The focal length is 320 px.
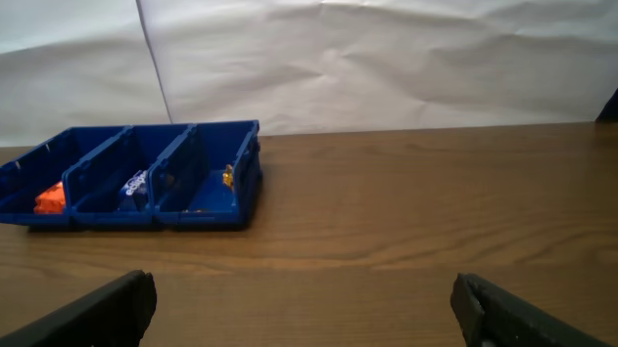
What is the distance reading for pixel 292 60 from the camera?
1.767 ft

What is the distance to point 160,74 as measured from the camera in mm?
555

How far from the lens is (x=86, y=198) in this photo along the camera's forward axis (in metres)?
0.375

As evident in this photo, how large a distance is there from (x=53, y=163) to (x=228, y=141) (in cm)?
24.0

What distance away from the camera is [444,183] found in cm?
44.9

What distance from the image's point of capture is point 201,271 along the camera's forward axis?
328mm

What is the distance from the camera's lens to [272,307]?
287mm

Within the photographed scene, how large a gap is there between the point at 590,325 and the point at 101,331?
0.342m

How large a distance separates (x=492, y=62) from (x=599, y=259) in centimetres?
35.9

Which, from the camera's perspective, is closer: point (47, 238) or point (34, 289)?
point (34, 289)

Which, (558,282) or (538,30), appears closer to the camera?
(558,282)

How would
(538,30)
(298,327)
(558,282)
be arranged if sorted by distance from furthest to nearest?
(538,30) > (558,282) > (298,327)

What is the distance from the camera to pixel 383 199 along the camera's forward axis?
42.1 cm

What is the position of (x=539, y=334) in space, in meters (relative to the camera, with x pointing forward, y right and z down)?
(0.066, 0.048, 0.034)

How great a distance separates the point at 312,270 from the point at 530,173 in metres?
0.357

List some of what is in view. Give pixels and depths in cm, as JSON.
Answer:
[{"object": "tray", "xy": [207, 212], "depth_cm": 35.4}]

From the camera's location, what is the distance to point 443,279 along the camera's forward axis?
0.305 meters

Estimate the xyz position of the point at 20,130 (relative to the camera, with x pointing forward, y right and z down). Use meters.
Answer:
(0.625, -0.570, -0.085)
